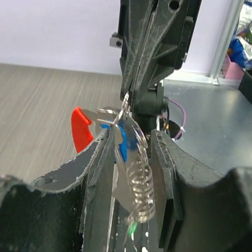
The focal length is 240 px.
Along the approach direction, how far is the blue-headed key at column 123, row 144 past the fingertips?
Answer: 0.5 inches.
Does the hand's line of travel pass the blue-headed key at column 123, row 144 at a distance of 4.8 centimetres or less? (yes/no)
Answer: Yes.
